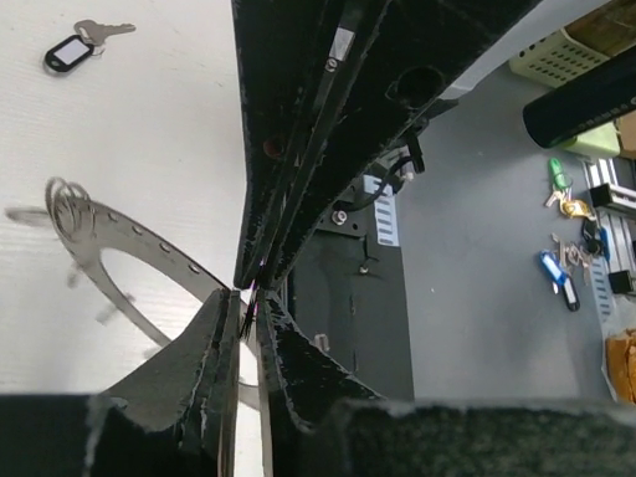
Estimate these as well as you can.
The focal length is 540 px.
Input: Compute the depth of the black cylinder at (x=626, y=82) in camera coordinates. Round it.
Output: About 27 in
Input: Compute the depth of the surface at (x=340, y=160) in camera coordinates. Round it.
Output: About 5 in
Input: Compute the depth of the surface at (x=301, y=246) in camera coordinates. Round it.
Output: About 5 in
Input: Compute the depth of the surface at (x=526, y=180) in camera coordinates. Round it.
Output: About 29 in
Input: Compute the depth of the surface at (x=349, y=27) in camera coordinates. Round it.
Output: About 4 in
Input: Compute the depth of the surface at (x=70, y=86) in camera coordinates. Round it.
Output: About 16 in
